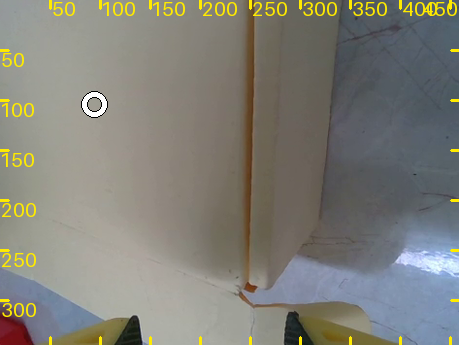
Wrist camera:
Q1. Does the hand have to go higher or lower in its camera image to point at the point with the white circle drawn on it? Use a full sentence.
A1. To point straight at the point with the white circle drawn on it, the robot's hand shifts in its camera picture up.

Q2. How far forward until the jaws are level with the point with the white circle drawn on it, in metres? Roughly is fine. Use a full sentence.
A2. Ignoring sideways offset, the point with the white circle drawn on it is ahead of the fingertips along the approach axis by 0.04 m.

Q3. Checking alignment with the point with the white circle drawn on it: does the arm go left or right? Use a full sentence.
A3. To bring the tool in line with the point with the white circle drawn on it, nudge it left.

